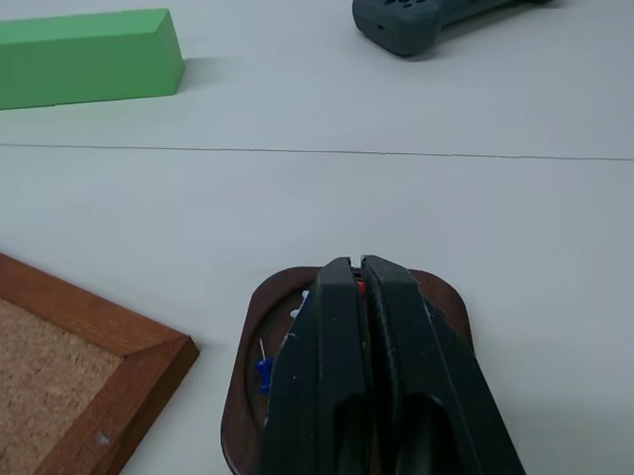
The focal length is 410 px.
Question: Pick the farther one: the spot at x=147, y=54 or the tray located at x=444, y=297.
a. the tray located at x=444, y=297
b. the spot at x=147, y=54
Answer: b

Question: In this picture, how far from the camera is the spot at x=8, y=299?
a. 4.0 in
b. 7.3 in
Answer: b

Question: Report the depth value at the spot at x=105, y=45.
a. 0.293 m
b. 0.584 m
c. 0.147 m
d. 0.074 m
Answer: a

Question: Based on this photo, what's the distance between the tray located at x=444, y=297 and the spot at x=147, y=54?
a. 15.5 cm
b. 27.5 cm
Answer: b

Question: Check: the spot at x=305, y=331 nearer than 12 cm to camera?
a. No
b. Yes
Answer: b

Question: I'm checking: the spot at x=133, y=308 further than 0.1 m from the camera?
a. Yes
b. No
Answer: a

